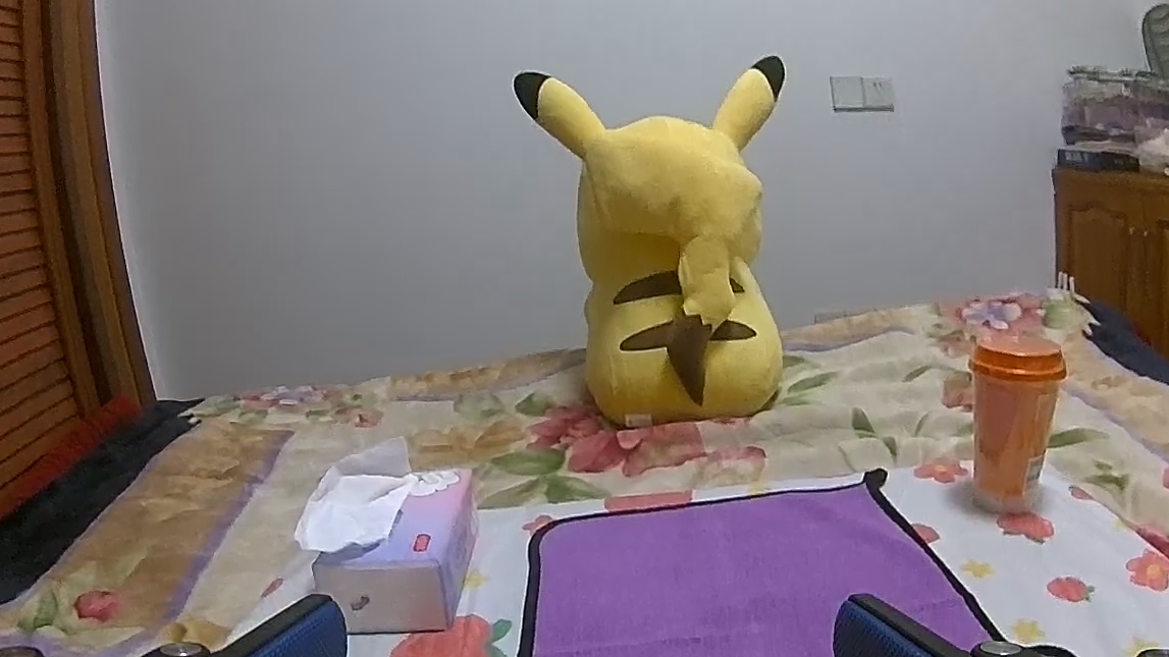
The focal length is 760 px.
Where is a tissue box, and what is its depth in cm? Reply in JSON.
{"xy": [404, 583], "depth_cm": 48.5}
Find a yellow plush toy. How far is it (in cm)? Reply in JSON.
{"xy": [681, 330], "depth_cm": 81.8}
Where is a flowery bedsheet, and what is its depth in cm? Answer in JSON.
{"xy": [189, 550], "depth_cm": 63.2}
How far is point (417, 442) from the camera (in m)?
0.930
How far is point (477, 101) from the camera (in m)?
1.704
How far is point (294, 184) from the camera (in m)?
1.739
